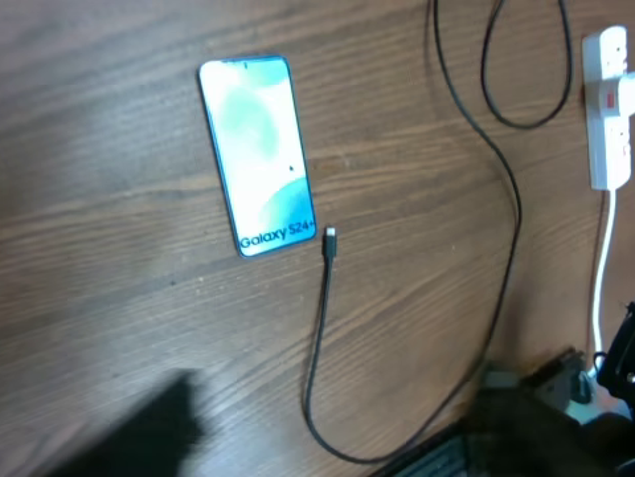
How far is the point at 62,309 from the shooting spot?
1.037 feet

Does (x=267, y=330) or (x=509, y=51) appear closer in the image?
(x=267, y=330)

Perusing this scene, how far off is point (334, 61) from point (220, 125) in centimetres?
12.3

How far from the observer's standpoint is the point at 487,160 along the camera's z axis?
0.495 meters

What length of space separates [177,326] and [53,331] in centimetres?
8.9

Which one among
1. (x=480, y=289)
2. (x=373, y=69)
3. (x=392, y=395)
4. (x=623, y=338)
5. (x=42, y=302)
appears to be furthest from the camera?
(x=480, y=289)

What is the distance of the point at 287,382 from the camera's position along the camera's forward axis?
1.365 feet

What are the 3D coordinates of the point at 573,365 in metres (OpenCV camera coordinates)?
(0.374, 0.185, 0.619)

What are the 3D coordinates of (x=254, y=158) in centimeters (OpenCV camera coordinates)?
(-5.2, -6.6, 35.6)

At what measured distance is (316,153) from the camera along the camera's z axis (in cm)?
39.2

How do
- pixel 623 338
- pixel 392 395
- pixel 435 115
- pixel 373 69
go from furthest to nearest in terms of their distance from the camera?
pixel 392 395 > pixel 435 115 > pixel 373 69 > pixel 623 338

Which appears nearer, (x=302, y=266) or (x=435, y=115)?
(x=302, y=266)

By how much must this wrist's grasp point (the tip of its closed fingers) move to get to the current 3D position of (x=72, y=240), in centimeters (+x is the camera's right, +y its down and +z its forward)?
(-17.8, -3.3, 21.6)

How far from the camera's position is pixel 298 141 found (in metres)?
0.372

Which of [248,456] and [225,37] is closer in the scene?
[225,37]

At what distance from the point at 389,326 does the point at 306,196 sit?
0.586 feet

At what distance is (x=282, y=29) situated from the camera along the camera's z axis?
0.359m

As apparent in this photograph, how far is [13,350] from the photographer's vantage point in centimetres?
30.6

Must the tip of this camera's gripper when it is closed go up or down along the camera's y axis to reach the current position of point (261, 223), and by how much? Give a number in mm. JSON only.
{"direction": "up", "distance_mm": 47}

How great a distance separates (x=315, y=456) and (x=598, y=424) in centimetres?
30.4

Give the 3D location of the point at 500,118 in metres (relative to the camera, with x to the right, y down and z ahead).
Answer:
(0.212, -0.139, 0.494)

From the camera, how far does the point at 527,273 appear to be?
562 mm

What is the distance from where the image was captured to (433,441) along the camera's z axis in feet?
1.726

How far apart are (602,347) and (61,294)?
2.475 feet

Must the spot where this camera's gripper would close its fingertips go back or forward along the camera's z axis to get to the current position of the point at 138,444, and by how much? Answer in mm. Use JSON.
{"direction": "back", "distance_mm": 32}

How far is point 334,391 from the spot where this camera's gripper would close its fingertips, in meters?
0.371

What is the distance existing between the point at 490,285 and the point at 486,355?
9.4cm
